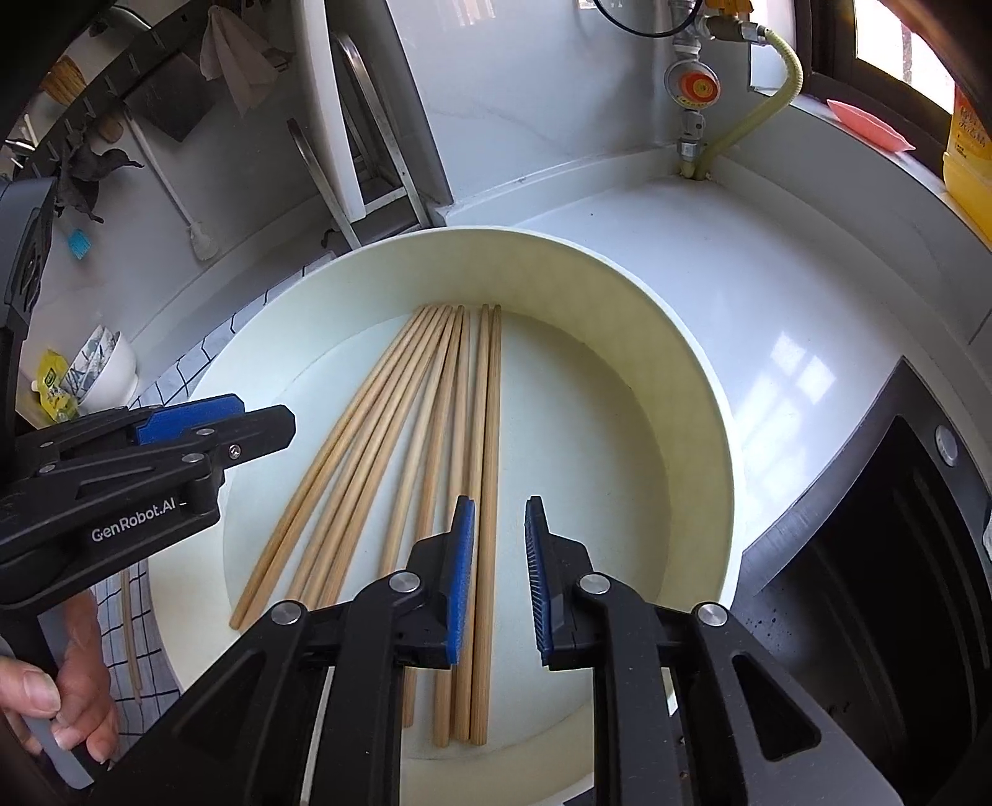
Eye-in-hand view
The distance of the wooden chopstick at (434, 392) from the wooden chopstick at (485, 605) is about 11.7 cm.
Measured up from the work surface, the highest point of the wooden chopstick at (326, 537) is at 3.2 cm.
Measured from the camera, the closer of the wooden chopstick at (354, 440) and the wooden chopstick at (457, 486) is the wooden chopstick at (457, 486).
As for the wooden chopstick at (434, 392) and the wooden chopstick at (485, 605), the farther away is the wooden chopstick at (434, 392).
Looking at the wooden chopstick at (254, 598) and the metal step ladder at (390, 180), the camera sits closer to the wooden chopstick.
